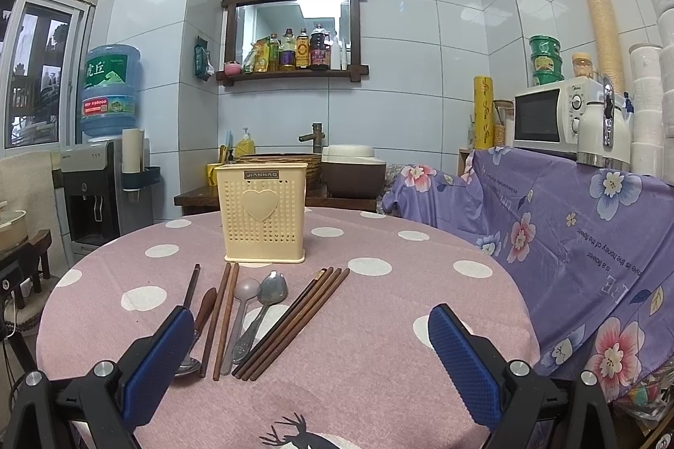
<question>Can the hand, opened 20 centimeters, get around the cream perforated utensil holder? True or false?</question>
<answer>True.</answer>
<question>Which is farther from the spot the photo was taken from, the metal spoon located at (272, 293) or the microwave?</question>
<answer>microwave</answer>
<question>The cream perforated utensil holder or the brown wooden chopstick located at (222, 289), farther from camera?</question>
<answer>cream perforated utensil holder</answer>
